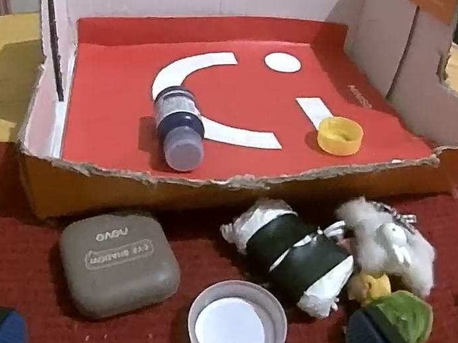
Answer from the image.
- Which side of the black-and-white roll, left or right from the camera's view, can a gripper come in from sideways with no risk of bumping the blue bottle located at (179, 128)?
= right
- If you walked around to the far side and faced the camera, would the black-and-white roll be on your right or left relative to the white fluffy bunny charm?
= right
- If the robot exchanged the positions of the blue bottle located at (179, 128) and the yellow cap located at (341, 136), would the yellow cap located at (341, 136) appear on the left or right of the blue bottle located at (179, 128)?
= left
- Should the photographer's focus distance for the black-and-white roll be set nearer or farther compared with that for the yellow cap located at (341, 136)?
= nearer
- Suppose two grippers wait at opposite side edges of the image. Which one, right or left, has the longer reach to the white fluffy bunny charm?
= left
